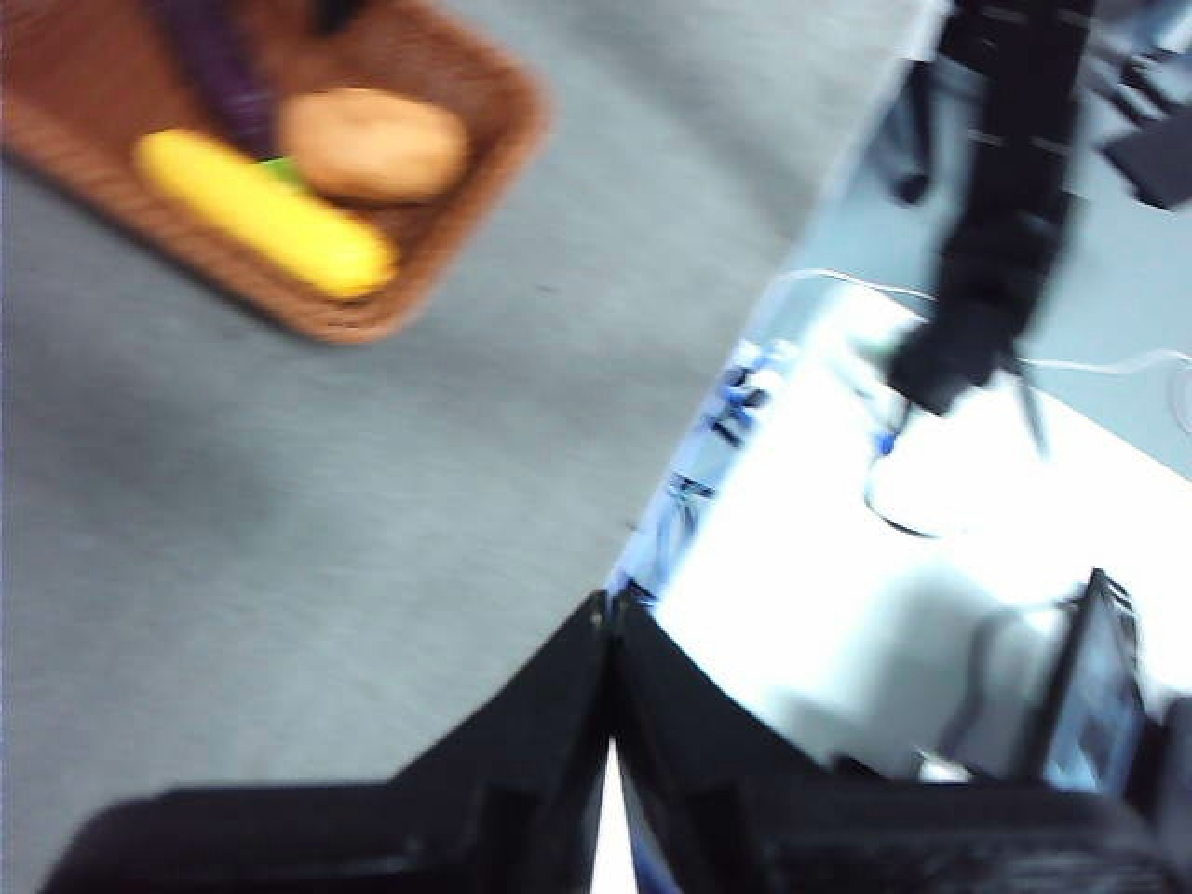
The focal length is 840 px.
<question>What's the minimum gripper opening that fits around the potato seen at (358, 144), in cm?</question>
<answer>Something like 6.8 cm.</answer>
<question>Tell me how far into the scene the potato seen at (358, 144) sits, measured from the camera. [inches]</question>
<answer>That's 19.5 in.</answer>
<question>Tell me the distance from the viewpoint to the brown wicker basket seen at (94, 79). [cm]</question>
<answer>The depth is 49.7 cm.</answer>
